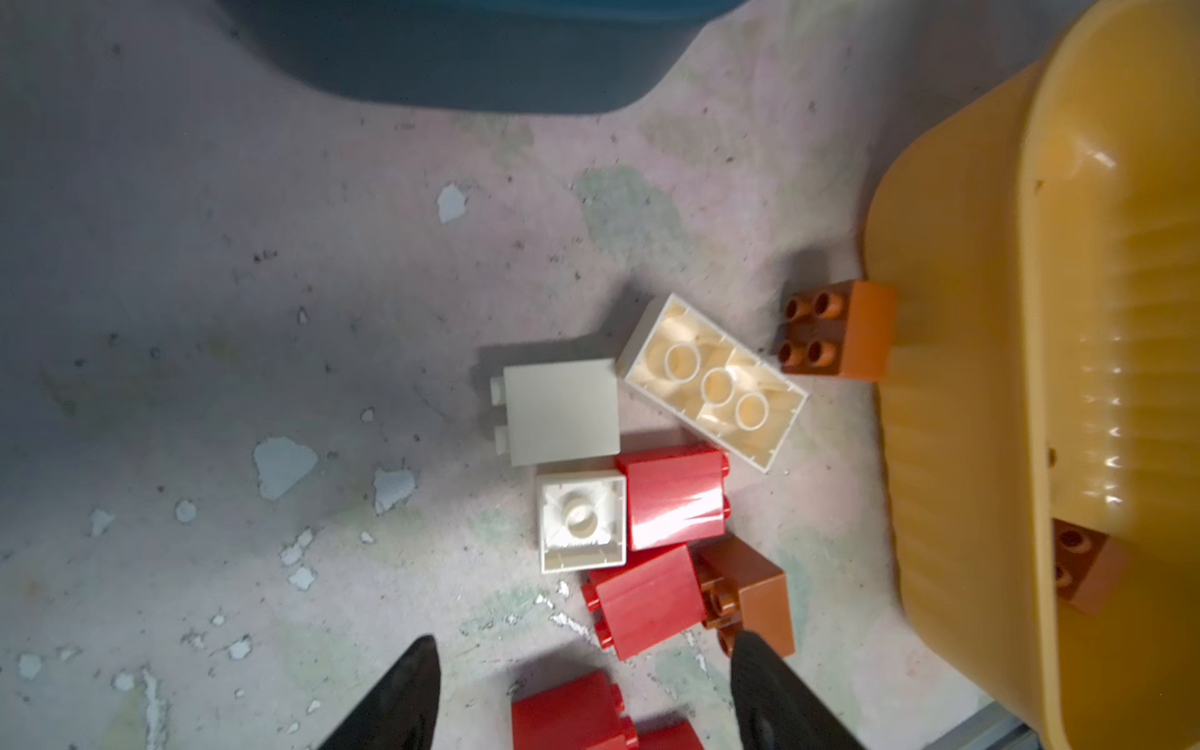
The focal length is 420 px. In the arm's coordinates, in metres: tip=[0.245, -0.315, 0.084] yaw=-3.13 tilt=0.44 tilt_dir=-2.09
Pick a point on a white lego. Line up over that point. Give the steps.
White lego: pixel (697, 373)
Going straight down, the gripper lands at: (543, 543)
Error right in the picture ≈ 0.053 m
Error up in the picture ≈ 0.056 m
Picture right, in the arm's axes = (cos(yaw), sin(yaw)) = (cos(-3.13), sin(-3.13)) = (-1.000, -0.012)
Picture up, in the arm's axes = (-sin(yaw), cos(yaw)) = (0.012, -1.000)
Move = error right × picture right + error up × picture up = 0.053 × (-1.000, -0.012) + 0.056 × (0.012, -1.000) = (-0.052, -0.057) m
Target = tip + move = (0.245, -0.315) + (-0.052, -0.057) = (0.193, -0.372) m
Distance to move = √((-0.052)² + (-0.057)²) = 0.077 m
Lined up before moving (within 0.02 m)? 0.077 ≥ 0.02, so no
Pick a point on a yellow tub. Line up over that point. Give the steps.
Yellow tub: pixel (1077, 379)
Going straight down, the gripper lands at: (543, 543)
Error right in the picture ≈ 0.266 m
Error up in the picture ≈ 0.052 m
Picture right, in the arm's axes = (cos(yaw), sin(yaw)) = (cos(-3.13), sin(-3.13)) = (-1.000, -0.012)
Picture up, in the arm's axes = (-sin(yaw), cos(yaw)) = (0.012, -1.000)
Move = error right × picture right + error up × picture up = 0.266 × (-1.000, -0.012) + 0.052 × (0.012, -1.000) = (-0.265, -0.055) m
Target = tip + move = (0.245, -0.315) + (-0.265, -0.055) = (-0.020, -0.370) m
Distance to move = √((-0.265)² + (-0.055)²) = 0.271 m
Lined up before moving (within 0.02 m)? 0.271 ≥ 0.02, so no
